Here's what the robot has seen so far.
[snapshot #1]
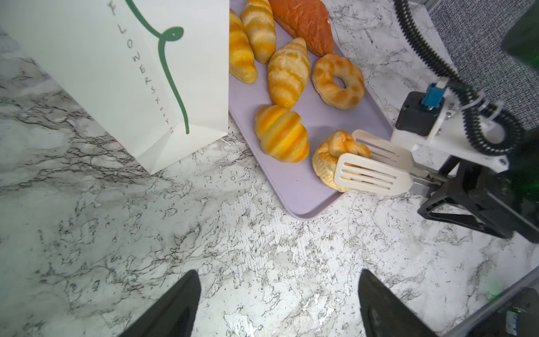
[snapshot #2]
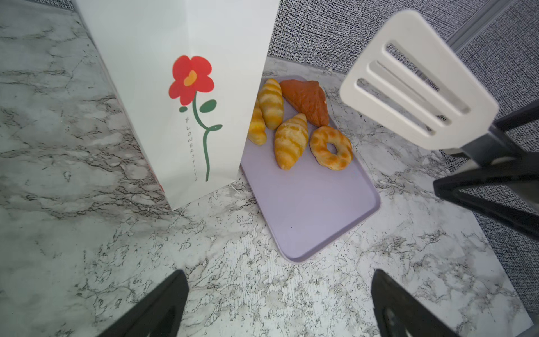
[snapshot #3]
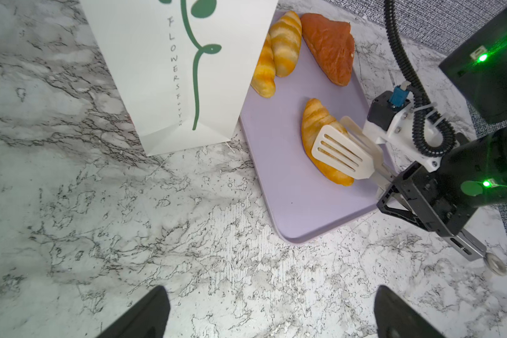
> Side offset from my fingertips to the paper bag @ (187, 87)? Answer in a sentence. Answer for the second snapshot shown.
I'd say 6.6 centimeters to the left.
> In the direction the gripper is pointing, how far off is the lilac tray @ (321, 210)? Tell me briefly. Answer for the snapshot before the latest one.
Looks like 23.9 centimeters.
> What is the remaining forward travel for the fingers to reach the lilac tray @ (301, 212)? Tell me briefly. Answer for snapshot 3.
About 19.8 centimeters along the axis.
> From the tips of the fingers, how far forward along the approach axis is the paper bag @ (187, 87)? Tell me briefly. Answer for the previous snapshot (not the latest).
Close to 9.2 centimeters.
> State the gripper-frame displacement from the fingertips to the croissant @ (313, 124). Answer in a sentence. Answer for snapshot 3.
That's 7.2 centimeters to the right, 0.9 centimeters up and 26.5 centimeters forward.
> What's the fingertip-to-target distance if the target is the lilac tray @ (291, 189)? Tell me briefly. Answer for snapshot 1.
18.7 centimeters in a straight line.
